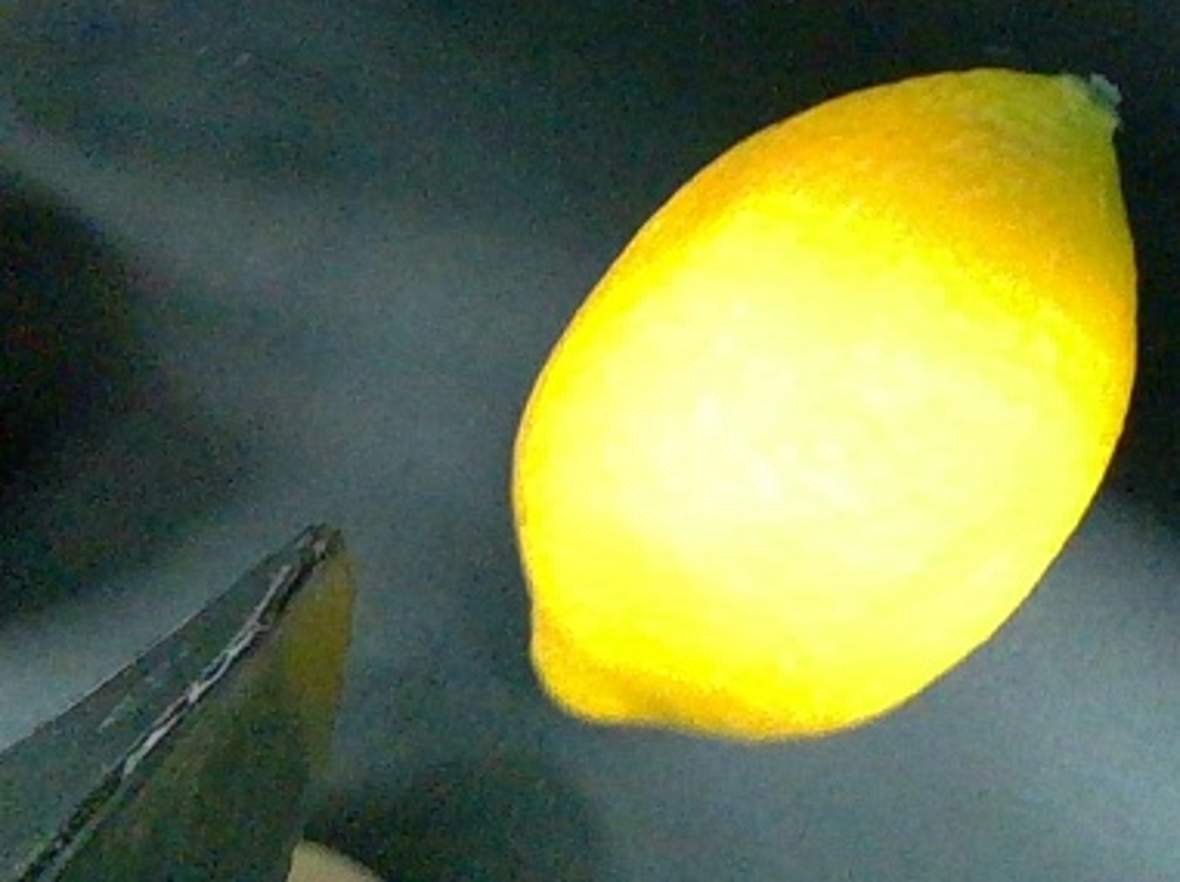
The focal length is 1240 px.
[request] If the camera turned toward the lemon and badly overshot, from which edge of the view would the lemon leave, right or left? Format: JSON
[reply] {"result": "left"}
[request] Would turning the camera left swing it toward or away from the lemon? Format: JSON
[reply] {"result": "away from"}
